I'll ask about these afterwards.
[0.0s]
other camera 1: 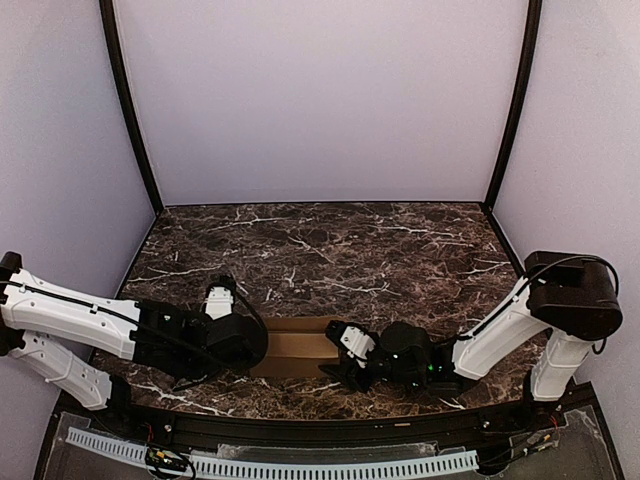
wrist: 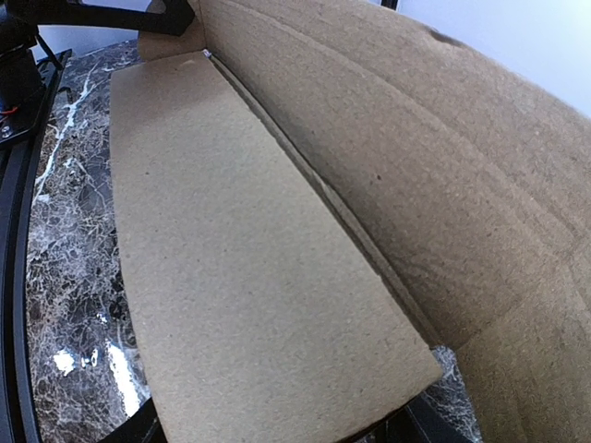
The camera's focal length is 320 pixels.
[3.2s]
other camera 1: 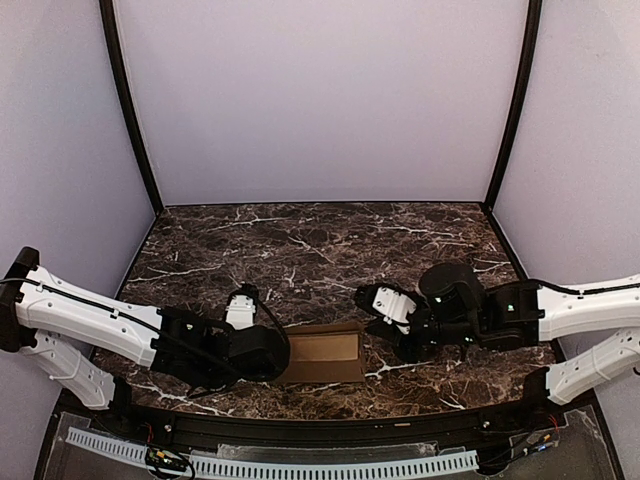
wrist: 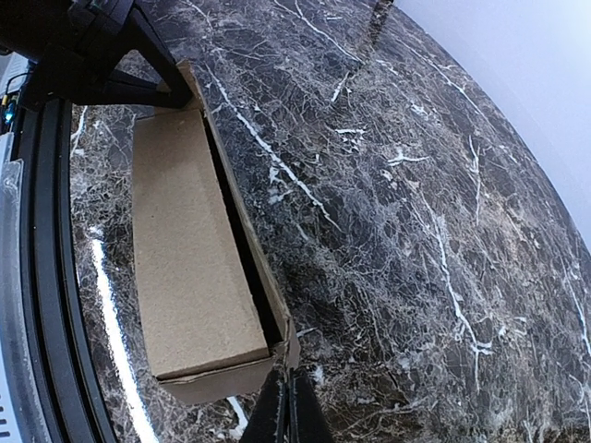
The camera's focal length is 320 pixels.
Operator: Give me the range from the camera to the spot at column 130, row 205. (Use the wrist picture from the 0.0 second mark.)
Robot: approximately 7.6 centimeters
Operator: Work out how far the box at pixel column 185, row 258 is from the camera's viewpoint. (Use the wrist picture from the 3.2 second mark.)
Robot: approximately 13.8 centimeters
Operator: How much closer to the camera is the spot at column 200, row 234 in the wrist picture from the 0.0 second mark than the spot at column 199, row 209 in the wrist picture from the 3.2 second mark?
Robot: 8.2 centimeters
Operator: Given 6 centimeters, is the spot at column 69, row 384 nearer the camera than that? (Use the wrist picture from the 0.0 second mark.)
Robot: no
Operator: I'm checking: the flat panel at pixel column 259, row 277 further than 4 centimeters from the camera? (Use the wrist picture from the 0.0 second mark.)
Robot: yes
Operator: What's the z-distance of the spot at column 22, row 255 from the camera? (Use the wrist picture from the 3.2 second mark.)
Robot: approximately 21.9 centimeters
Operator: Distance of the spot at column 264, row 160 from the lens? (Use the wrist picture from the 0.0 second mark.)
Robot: approximately 8.8 centimeters
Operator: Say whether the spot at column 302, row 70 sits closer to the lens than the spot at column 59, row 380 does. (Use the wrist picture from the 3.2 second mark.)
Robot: no
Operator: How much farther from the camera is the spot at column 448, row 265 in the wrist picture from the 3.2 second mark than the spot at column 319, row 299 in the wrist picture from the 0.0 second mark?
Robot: 23.9 centimeters
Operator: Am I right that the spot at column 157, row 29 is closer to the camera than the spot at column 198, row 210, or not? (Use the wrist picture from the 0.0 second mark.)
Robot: no
